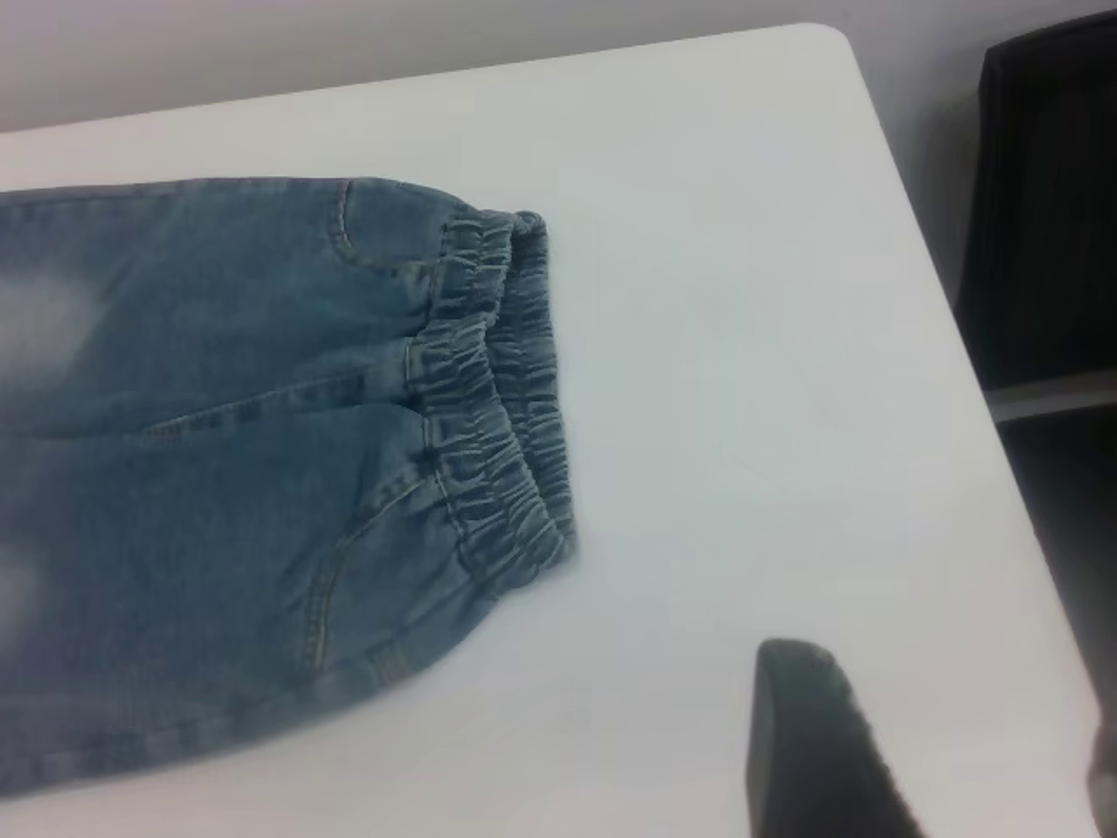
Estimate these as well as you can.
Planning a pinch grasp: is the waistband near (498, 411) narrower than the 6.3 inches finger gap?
yes
